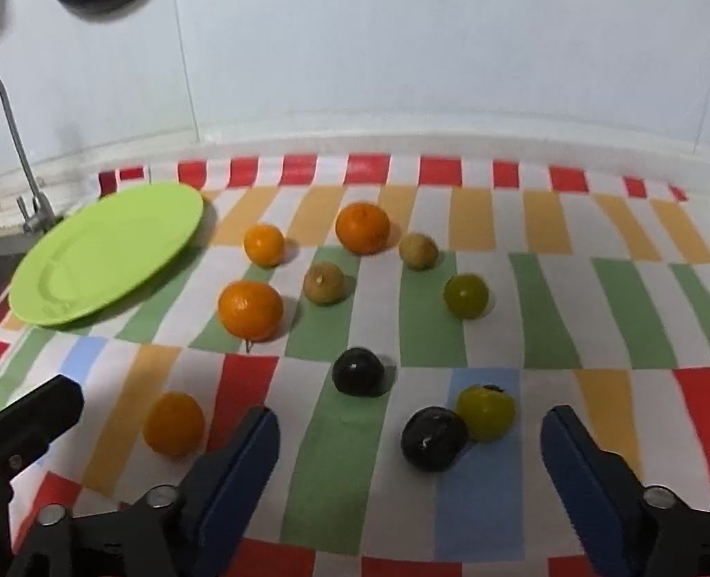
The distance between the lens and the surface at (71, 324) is 30 centimeters.
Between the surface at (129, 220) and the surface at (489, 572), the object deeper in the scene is the surface at (129, 220).
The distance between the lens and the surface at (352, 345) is 25 centimeters.
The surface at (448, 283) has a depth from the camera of 26 centimeters.
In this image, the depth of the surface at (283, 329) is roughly 27 centimeters.
